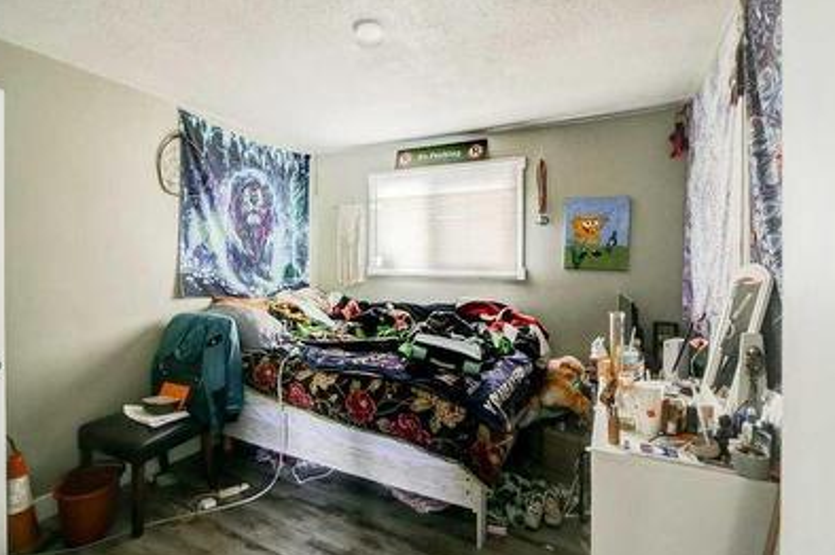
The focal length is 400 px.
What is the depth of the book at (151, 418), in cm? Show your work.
Edges: (122, 407), (189, 416)
Real size ≈ 36.1 cm
Size in the image = √((189 - 122)² + (416 - 407)²) = 68 px
Depth = focal length · real size / size in the image = 400 · 36.1 / 68 = 212.4 cm
